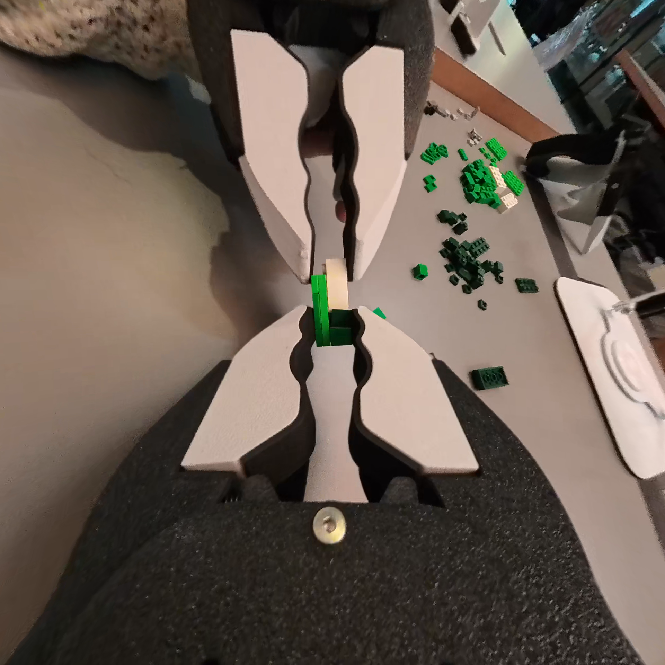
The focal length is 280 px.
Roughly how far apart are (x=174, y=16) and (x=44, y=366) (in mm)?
190

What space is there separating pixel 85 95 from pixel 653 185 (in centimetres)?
204.4

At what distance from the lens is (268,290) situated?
0.561ft

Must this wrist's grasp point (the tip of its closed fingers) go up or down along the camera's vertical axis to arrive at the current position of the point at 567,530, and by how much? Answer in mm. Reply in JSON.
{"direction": "down", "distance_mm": 47}

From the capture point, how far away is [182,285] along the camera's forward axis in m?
0.15

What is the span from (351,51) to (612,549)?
0.38 m

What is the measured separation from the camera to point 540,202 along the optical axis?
408 millimetres

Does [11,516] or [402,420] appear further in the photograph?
[11,516]

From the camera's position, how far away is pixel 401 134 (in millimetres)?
118

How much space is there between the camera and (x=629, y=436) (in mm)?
290

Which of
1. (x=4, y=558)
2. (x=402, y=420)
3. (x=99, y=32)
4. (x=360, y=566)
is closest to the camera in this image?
(x=360, y=566)

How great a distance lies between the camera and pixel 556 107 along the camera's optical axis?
52.5cm

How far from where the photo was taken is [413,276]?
0.767ft

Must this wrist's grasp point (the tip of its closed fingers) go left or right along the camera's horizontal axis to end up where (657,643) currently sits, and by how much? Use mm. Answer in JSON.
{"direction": "right", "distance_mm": 247}

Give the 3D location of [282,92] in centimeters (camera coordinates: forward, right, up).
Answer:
(10.6, -1.9, 9.1)

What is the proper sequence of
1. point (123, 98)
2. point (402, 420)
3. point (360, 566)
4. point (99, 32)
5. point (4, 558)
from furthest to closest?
1. point (123, 98)
2. point (99, 32)
3. point (4, 558)
4. point (402, 420)
5. point (360, 566)

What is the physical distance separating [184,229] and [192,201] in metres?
0.02

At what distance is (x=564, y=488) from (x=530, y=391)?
0.08 m

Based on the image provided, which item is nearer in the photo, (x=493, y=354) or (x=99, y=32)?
(x=99, y=32)

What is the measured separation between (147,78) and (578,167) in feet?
1.68

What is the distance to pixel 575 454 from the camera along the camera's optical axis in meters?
0.25

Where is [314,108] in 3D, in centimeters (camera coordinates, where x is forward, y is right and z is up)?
(13.9, -0.9, 11.1)

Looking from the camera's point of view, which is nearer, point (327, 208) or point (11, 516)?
point (11, 516)

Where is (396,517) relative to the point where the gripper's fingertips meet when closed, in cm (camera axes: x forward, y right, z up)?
(-9.3, 1.1, -4.3)

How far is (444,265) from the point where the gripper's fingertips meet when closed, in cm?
16.2

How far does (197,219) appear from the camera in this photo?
16.6 centimetres

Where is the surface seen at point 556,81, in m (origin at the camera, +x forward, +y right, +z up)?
(3.637, 2.915, 3.271)
